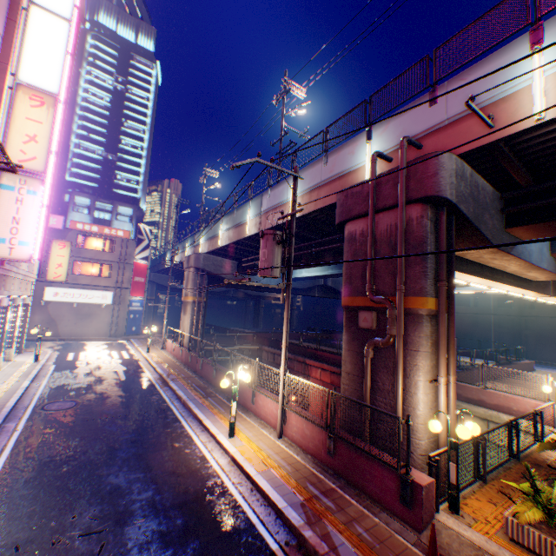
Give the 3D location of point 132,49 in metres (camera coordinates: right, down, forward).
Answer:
(-32.00, -50.14, 61.12)

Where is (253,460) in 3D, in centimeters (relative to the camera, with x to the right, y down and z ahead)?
(-73, 539, 823)

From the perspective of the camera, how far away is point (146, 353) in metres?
23.7

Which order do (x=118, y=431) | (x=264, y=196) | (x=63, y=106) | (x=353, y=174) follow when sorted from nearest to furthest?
(x=118, y=431) → (x=353, y=174) → (x=264, y=196) → (x=63, y=106)

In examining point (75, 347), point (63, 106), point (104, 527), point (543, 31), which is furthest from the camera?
point (75, 347)

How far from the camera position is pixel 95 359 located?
69.2 ft

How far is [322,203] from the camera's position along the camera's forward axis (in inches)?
511

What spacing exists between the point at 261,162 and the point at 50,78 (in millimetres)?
9801

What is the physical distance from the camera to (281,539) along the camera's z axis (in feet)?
18.7

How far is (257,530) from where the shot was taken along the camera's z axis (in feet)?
19.4

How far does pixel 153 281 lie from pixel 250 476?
152ft

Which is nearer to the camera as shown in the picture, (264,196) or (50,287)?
(264,196)

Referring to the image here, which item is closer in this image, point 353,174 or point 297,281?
point 353,174

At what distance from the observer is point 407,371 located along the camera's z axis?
7.95m

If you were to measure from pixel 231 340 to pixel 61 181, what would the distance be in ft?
156

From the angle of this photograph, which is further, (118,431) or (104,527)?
(118,431)

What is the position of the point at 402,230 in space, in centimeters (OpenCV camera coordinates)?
(371, -141, 828)

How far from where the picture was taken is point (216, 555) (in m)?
5.26

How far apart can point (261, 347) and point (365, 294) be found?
24.0 metres

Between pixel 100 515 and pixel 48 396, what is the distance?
9.54 meters

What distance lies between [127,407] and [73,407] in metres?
2.16

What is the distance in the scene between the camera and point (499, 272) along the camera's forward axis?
13.1 m

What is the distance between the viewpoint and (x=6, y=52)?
10.1m
